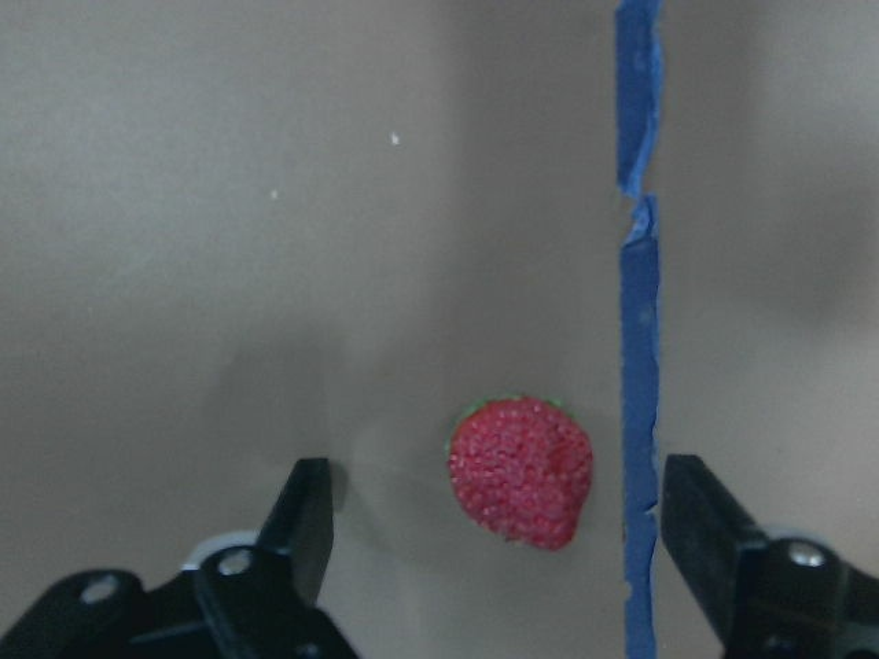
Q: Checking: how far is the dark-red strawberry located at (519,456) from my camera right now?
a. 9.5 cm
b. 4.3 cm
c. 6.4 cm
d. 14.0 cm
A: d
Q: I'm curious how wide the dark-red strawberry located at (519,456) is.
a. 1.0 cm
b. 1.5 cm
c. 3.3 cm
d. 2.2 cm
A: c
